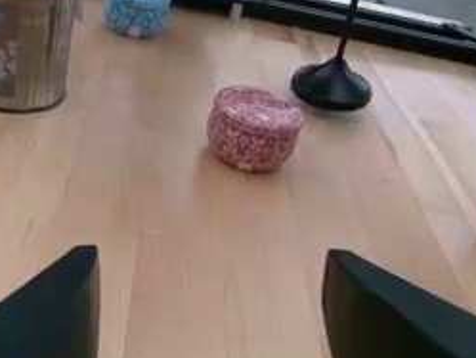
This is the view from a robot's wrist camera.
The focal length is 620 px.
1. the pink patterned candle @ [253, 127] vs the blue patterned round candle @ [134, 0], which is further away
Farther: the blue patterned round candle
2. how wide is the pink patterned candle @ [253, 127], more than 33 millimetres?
yep
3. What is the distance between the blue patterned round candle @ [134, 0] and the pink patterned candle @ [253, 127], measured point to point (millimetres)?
approx 227 millimetres
